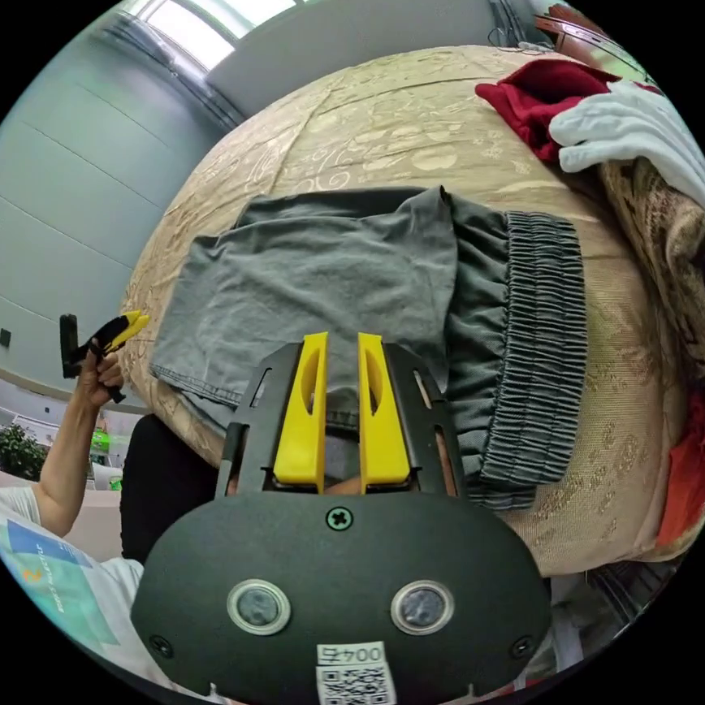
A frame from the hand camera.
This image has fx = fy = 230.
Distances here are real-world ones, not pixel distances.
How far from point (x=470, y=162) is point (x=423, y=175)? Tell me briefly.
6.8 centimeters
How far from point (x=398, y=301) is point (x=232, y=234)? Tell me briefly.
32.0 centimeters
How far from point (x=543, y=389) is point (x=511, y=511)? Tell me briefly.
9.3 centimeters
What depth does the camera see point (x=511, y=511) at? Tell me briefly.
Roughly 11.8 centimeters from the viewpoint.
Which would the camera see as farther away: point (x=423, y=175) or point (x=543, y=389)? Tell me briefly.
That's point (x=423, y=175).
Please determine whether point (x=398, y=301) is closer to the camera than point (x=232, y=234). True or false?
True.
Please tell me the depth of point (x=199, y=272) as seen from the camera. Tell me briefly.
That's 36.4 centimeters.
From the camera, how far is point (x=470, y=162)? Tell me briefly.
That's 20.7 centimeters.
